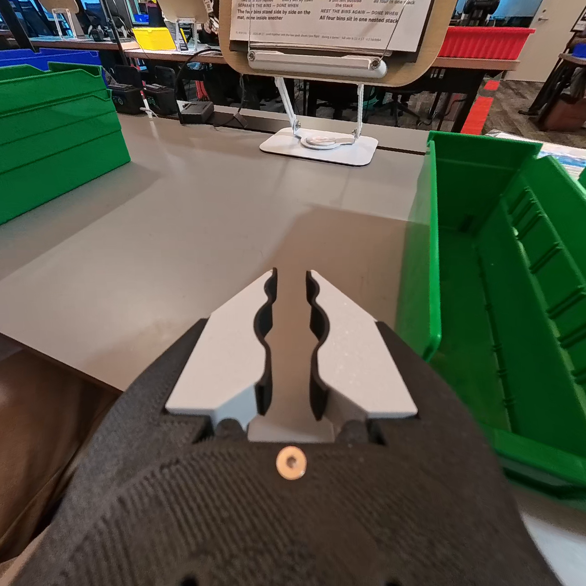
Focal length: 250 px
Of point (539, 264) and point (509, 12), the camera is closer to point (539, 264).
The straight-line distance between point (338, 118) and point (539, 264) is 2.60 m.
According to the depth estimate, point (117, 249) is 0.29 m from the camera.
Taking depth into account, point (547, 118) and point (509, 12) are 3.74 m apart.
